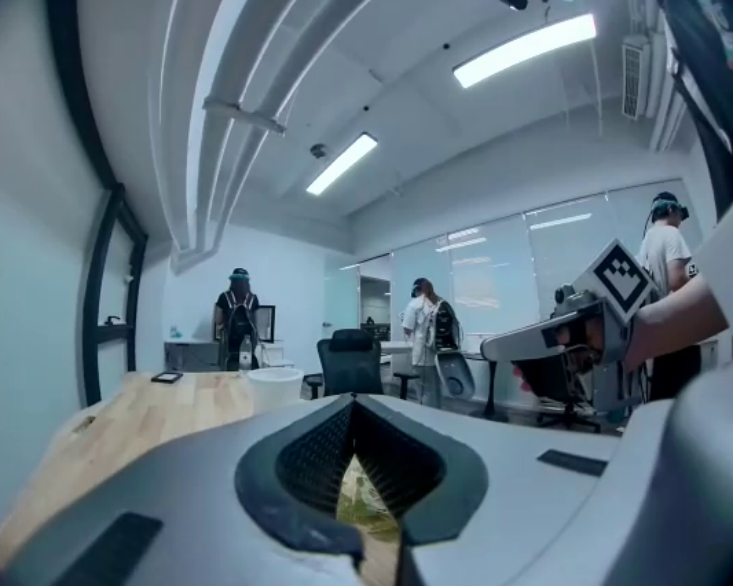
Who's closer to the camera, the spot at pixel (219,251) or the spot at pixel (340,314)? spot at pixel (219,251)
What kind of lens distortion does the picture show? Wide-angle fisheye distortion
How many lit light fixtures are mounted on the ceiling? There are two lit light fixtures on the ceiling.
Compute the depth of the spot at pixel (476,374) in camera coordinates. (in feet) 8.5
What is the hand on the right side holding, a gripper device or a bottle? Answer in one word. Gripper
Which lies at the greater depth: the spot at pixel (349,223) or the spot at pixel (169,328)? spot at pixel (349,223)
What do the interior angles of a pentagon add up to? 540 degrees
From the camera, how far is the spot at (508,271)? (in feet) 8.1
